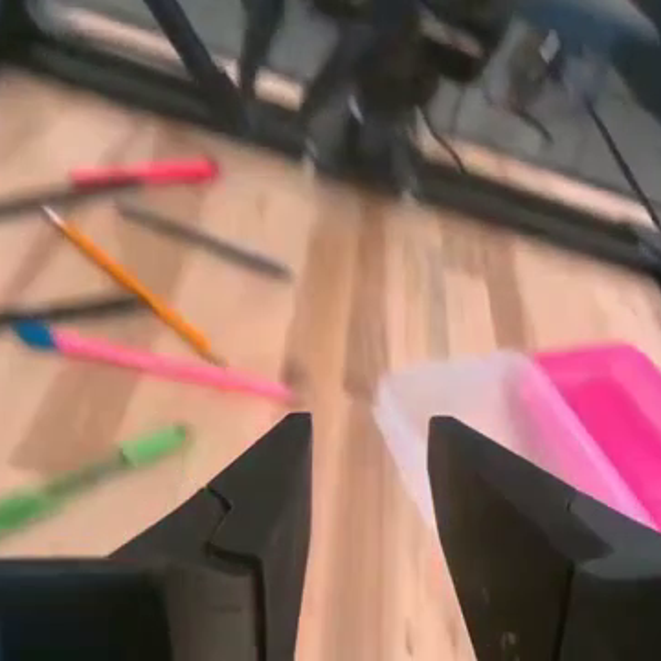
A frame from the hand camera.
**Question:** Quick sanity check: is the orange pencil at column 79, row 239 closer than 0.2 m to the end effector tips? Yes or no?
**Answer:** no

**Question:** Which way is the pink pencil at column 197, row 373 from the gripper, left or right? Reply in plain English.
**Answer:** To line up with the pink pencil at column 197, row 373, the gripper must shift left.

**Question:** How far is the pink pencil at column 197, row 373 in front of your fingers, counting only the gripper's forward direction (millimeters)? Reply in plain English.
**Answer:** Along the tool axis, the pink pencil at column 197, row 373 sits beyond the tool tip by 258 mm.

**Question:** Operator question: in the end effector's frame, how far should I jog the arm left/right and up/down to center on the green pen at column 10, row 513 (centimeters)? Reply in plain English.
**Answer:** The alignment correction needed for the green pen at column 10, row 513 in gripper coordinates is 16.0 cm to the left and 12.7 cm down.

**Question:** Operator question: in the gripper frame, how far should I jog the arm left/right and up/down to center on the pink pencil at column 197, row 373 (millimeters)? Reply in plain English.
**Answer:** In the gripper frame, pointing the fingers straight at the pink pencil at column 197, row 373 calls for a shift of 87 mm to the left and 103 mm down.

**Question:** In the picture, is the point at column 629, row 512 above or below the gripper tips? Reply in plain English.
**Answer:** In the picture, the point at column 629, row 512 is below the gripper tips.

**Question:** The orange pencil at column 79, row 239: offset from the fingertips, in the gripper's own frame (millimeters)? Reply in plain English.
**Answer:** In the end effector's own frame, reaching the orange pencil at column 79, row 239 takes a move of 184 mm to the left, 32 mm down and 338 mm forward.

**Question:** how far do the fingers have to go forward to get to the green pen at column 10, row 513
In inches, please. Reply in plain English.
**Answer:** The axial distance from the jaws to the green pen at column 10, row 513 is 5.7 in.

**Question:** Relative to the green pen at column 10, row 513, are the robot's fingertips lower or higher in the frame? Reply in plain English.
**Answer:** In the frame, the robot's fingertips appear higher than the green pen at column 10, row 513.

